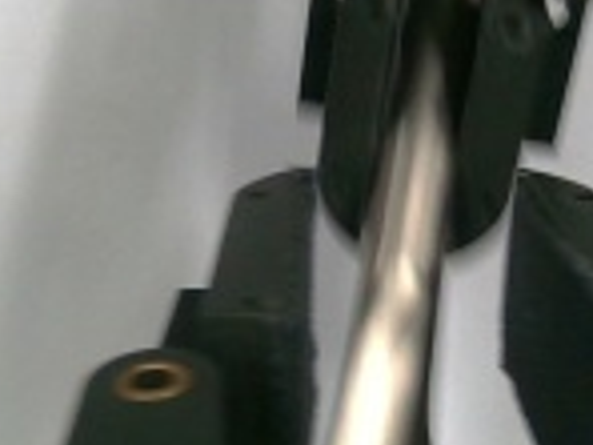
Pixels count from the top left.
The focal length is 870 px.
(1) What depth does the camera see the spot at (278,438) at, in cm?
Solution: Roughly 7.9 cm
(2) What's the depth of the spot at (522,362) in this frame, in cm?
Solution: Roughly 10.0 cm
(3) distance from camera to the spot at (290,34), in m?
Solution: Roughly 0.210 m
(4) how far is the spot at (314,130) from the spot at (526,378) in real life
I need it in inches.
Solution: Roughly 4.4 in
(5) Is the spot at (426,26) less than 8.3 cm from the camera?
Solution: No
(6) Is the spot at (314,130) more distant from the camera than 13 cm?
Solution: Yes
